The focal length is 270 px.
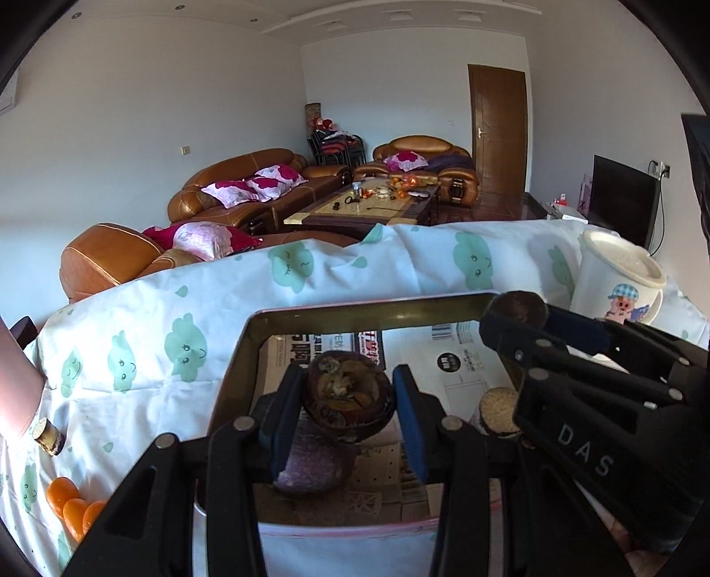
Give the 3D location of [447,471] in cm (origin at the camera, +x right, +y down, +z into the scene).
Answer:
(2.8, 4.6, 6.1)

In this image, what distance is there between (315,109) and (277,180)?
7.305ft

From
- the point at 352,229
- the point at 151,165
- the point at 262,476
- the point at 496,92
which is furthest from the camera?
the point at 496,92

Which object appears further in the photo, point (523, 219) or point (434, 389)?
point (523, 219)

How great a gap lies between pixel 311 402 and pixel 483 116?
4469 millimetres

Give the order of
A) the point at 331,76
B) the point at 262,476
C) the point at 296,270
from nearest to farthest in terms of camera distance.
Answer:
the point at 262,476
the point at 296,270
the point at 331,76

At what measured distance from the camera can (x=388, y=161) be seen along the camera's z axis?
3.12 meters

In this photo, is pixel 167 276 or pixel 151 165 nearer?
pixel 167 276

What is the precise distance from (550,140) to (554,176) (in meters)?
0.52

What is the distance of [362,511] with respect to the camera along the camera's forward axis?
0.383ft

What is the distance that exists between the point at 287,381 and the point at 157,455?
0.06m

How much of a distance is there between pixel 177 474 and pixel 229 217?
2029mm

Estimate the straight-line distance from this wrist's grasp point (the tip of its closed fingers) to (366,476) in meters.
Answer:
0.07

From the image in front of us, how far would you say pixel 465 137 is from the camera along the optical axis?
3.21m

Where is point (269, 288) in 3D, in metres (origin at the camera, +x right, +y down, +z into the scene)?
(-0.067, -0.013, 0.229)

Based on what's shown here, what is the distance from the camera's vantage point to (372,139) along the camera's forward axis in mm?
3683

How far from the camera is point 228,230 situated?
1.28m

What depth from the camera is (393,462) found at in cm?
14.0

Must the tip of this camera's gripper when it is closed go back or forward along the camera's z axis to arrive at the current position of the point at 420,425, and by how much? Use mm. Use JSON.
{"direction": "back", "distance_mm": 54}

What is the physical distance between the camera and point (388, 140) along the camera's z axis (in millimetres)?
3619

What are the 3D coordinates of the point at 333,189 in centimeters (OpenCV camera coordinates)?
(-16.2, -132.8, 297.8)

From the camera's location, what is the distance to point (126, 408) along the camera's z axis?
175 mm

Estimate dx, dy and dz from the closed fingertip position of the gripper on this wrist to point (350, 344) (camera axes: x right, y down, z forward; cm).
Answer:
(0.3, -0.2, 8.5)

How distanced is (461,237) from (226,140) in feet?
10.54

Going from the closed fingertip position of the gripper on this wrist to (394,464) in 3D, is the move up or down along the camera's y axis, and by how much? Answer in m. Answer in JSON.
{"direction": "down", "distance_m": 0.060}

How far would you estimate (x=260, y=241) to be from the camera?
147.7cm

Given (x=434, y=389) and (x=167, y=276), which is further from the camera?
(x=167, y=276)
